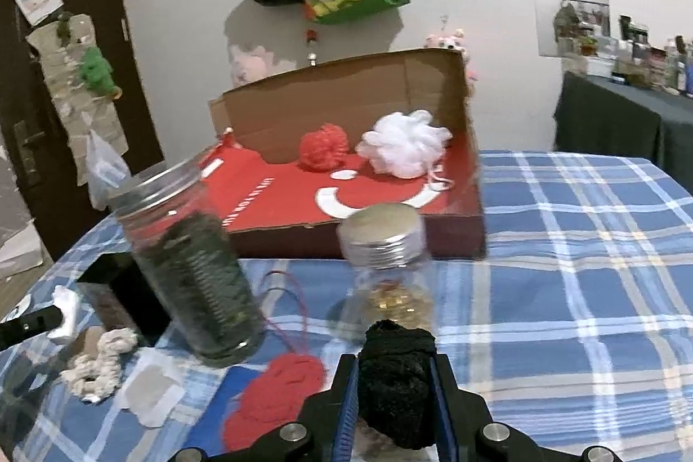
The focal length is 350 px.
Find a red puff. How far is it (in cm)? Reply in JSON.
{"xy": [323, 150], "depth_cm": 41.6}
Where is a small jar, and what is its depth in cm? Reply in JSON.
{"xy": [383, 239], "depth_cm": 15.3}
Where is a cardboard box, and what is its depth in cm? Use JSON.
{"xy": [276, 208], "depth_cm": 37.1}
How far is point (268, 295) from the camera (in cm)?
25.6
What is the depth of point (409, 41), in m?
1.04
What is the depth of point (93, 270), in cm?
20.9
